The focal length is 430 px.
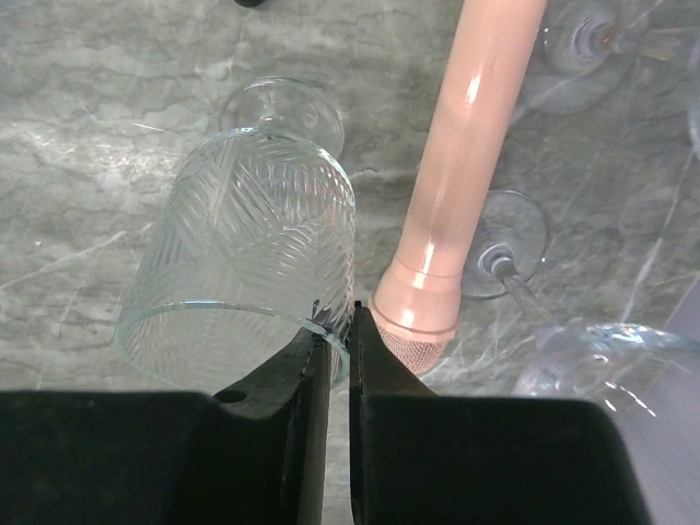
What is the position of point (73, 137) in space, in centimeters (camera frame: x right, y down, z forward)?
(-13.5, -5.8, 20.2)

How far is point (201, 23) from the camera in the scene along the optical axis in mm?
183

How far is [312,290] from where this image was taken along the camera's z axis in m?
0.12

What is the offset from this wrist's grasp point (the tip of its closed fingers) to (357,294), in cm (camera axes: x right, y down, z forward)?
(0.5, 0.2, 10.9)

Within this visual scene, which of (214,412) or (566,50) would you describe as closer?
(214,412)

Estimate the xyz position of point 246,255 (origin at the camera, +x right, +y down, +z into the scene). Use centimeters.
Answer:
(-3.1, -0.1, 12.0)

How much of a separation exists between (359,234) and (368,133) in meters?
0.06

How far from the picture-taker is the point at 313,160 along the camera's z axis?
15.2 centimetres

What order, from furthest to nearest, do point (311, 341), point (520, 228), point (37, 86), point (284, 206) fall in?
1. point (520, 228)
2. point (37, 86)
3. point (284, 206)
4. point (311, 341)

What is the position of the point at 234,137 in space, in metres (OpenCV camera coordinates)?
(-0.043, -0.043, 0.150)

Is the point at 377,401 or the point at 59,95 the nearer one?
the point at 377,401

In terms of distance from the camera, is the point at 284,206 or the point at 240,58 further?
the point at 240,58

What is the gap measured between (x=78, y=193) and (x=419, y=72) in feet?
0.58

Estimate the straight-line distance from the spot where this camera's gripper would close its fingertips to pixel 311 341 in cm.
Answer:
4.3

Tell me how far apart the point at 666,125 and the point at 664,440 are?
23.1 cm

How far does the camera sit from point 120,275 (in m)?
0.24

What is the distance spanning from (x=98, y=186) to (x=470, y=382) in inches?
10.14

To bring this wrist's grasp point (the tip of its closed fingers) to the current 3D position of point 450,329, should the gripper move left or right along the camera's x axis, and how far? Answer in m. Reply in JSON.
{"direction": "right", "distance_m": 0.052}

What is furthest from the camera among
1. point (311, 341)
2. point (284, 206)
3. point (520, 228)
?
point (520, 228)

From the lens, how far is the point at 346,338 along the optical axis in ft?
0.37

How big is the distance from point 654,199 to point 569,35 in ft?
0.36

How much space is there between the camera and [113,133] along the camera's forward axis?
202 millimetres

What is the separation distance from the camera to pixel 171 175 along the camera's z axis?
0.21 meters

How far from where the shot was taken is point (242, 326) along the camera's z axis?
15.8cm

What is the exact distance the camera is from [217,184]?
136 mm

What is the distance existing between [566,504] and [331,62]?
0.20m

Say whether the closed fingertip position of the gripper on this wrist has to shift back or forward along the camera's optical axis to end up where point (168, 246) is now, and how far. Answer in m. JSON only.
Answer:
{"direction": "back", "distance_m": 0.024}
